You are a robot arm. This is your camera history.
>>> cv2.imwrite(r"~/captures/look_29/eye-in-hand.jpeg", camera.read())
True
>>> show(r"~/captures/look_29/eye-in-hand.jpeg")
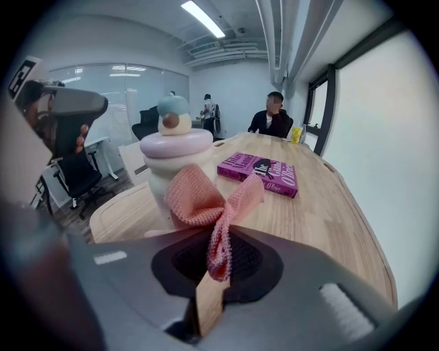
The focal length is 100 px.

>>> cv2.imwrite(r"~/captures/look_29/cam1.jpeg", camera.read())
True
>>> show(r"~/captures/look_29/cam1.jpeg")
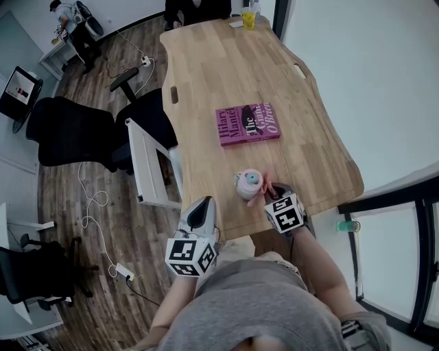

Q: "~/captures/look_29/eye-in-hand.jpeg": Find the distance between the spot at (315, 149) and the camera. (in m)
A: 1.02 m
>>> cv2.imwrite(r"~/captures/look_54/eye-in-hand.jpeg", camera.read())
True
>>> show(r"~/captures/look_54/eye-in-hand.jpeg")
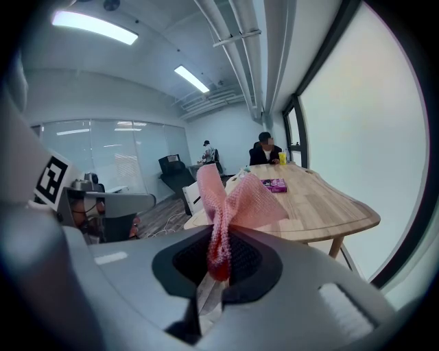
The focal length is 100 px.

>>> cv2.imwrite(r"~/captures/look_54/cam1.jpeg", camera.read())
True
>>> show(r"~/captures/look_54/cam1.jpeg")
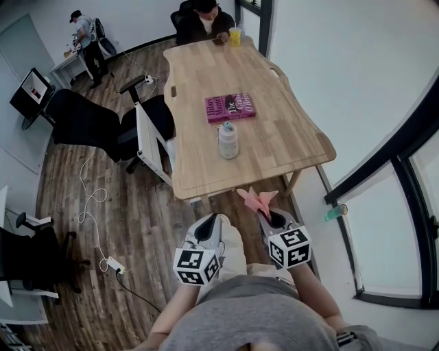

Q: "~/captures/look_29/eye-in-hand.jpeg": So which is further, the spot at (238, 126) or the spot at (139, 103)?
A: the spot at (238, 126)
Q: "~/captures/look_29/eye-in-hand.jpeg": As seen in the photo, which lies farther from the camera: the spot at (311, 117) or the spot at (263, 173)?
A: the spot at (311, 117)
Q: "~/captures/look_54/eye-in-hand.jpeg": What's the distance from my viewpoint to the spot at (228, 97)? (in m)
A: 2.89 m
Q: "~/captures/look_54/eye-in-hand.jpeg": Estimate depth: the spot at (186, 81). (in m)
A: 2.30 m
